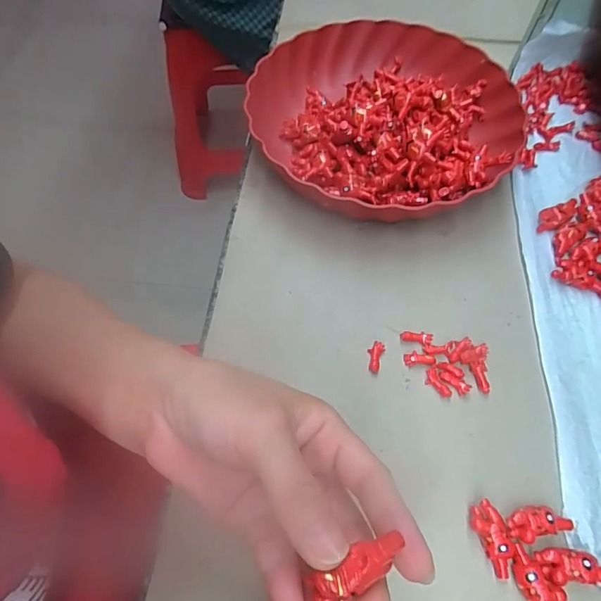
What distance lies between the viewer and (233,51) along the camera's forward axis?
0.945 meters

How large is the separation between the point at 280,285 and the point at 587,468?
0.246 metres

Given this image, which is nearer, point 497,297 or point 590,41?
point 497,297

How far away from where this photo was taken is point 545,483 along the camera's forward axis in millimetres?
280

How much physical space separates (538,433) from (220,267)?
0.268 m

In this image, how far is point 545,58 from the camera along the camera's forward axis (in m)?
0.431

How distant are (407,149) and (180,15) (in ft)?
2.488

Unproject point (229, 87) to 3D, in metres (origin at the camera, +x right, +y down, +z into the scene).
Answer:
(-0.226, -0.679, 1.380)

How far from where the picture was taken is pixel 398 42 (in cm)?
44.4

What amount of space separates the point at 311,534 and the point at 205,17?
0.943m

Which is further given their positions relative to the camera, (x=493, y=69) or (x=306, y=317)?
(x=493, y=69)

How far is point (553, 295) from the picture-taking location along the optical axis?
0.336 meters

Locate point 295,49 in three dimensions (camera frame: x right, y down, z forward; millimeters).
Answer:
(-5, -252, 434)

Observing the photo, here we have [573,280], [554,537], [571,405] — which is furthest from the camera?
[573,280]

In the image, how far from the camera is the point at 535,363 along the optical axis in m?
0.324

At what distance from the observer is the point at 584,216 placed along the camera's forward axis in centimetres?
35.6

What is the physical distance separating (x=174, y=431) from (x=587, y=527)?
258 mm

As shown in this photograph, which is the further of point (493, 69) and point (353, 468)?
point (493, 69)

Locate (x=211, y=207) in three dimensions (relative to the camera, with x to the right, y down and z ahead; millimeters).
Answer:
(-272, -282, 1320)

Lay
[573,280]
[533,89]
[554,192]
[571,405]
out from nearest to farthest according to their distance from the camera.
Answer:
[571,405], [573,280], [554,192], [533,89]

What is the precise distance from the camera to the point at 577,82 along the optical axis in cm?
42.5

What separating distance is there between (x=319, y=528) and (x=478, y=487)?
0.541 feet

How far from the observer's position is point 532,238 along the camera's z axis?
0.365 m
